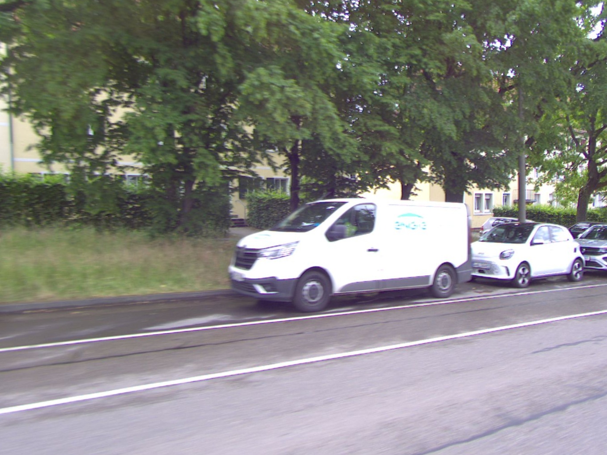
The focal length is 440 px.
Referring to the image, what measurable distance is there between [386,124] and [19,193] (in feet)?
43.0

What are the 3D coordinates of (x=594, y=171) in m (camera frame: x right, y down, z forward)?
(16.62, -3.06, 24.57)

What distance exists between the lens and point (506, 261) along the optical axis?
10.4 m

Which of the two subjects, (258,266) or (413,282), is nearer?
(258,266)

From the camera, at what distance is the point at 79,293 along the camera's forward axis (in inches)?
313

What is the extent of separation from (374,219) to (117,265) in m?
5.42

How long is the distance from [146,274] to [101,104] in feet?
17.3

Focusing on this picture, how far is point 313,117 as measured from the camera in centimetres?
970

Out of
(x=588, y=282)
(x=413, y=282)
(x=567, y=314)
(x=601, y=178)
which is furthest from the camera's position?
(x=601, y=178)

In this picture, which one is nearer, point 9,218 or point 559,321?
point 559,321

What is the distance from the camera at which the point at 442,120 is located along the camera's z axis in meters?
11.6

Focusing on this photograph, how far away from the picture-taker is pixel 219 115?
485 inches

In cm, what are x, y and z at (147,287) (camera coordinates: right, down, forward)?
(-300, 111, 862)

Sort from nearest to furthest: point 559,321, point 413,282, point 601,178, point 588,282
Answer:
1. point 559,321
2. point 413,282
3. point 588,282
4. point 601,178

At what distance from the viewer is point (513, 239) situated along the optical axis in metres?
10.6

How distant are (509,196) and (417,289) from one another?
33480 mm

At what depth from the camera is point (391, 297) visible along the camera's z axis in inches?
337

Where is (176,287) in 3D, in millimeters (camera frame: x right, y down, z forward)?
(-2492, 1124, 8783)

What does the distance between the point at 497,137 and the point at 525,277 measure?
435 centimetres

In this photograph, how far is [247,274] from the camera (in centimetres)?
725

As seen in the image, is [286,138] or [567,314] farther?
[286,138]

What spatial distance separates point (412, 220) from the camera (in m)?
8.47

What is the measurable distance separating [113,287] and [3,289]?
170 cm
